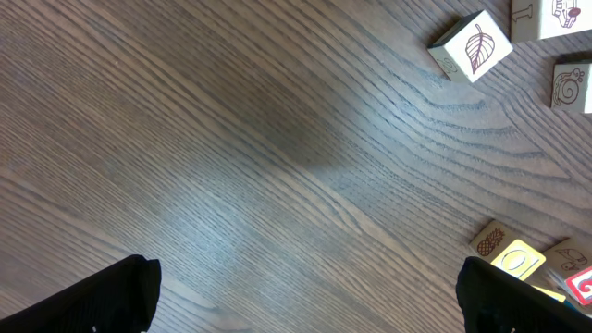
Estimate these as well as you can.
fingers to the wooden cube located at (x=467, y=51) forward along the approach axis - 120 mm
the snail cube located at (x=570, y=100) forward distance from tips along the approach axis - 124 mm
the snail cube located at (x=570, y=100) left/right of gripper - right
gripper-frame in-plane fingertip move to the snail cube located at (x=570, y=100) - 179 mm to the right, 26 mm up
